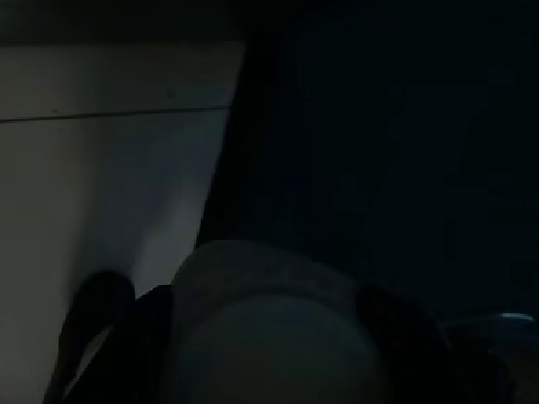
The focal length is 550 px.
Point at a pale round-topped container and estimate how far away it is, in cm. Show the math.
Location: (273, 385)
Endpoints: (162, 371), (390, 402)
Apparent span = √((390 − 162)² + (402 − 371)²) = 230 px
True span ≈ 3.7 cm
Depth = focal length × true span / apparent span = 550 × 3.7 / 230 = 8.8 cm
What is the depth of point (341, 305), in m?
0.093
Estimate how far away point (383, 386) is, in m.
0.088
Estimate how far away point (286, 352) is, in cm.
8.8
